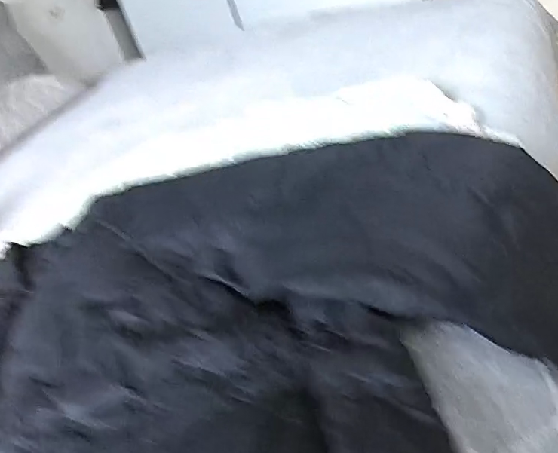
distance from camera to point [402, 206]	26.6 centimetres
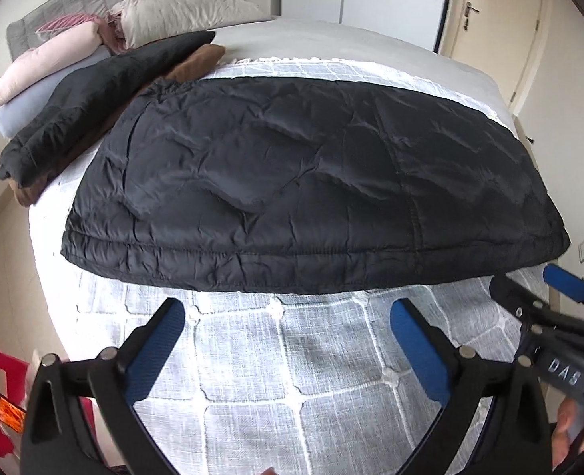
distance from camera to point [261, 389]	16.4 centimetres
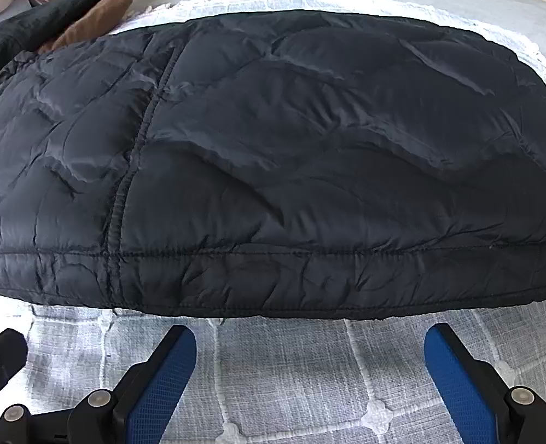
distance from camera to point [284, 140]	16.0 centimetres
